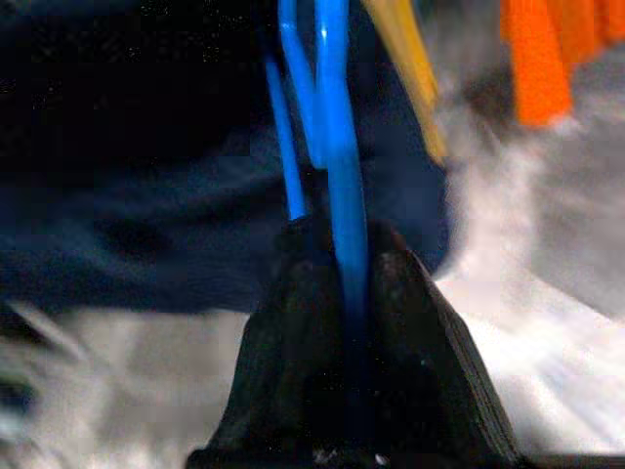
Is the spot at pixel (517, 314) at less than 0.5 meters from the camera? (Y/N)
N

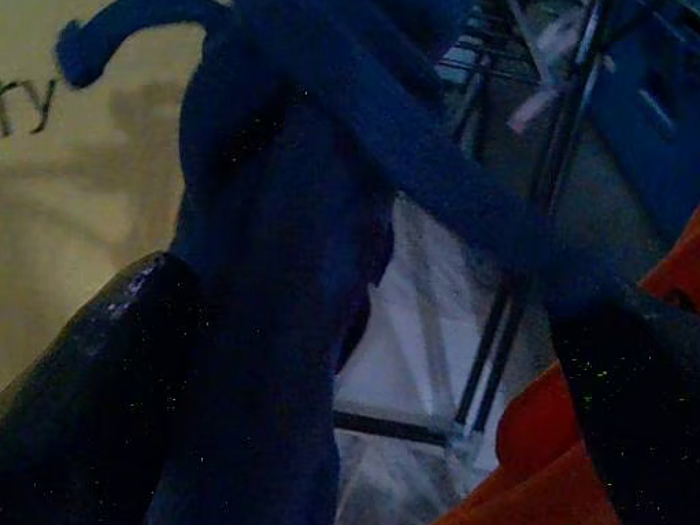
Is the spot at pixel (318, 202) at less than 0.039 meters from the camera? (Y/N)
N

